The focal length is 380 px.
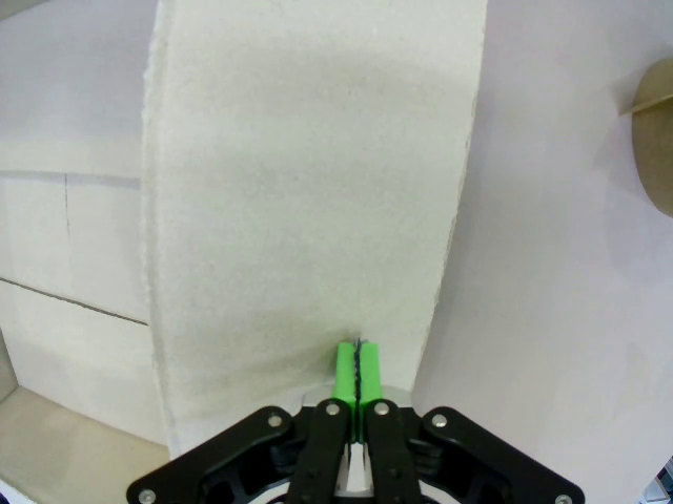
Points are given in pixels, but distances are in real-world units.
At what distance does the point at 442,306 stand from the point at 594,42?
0.185 metres

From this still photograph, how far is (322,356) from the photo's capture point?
0.464ft

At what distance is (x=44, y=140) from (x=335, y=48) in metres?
0.214

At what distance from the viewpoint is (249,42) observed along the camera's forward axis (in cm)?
9.3

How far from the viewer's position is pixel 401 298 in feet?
0.469

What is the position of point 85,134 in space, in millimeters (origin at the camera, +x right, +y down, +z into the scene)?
(-155, -78, 186)

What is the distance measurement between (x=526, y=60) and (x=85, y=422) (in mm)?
427

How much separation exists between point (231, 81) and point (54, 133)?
18.2cm

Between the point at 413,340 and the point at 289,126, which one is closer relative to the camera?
the point at 289,126

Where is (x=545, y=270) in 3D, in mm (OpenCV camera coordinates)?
(123, 5, 198)

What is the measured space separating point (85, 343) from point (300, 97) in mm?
251

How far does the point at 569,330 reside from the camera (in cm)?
20.9

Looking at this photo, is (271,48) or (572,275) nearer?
(271,48)

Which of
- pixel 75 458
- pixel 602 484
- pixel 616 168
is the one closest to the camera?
pixel 616 168

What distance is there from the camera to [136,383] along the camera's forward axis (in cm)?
24.5

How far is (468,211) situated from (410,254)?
0.248 ft

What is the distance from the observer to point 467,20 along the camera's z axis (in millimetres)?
107

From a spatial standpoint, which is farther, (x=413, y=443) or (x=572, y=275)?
(x=572, y=275)

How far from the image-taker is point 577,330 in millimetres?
209

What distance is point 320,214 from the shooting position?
0.120m

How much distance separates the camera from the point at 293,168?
11.2 cm

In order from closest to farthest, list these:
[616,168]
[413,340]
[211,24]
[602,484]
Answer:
[211,24]
[413,340]
[616,168]
[602,484]

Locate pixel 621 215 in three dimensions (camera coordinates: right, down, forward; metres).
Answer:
(0.176, -0.028, 0.183)
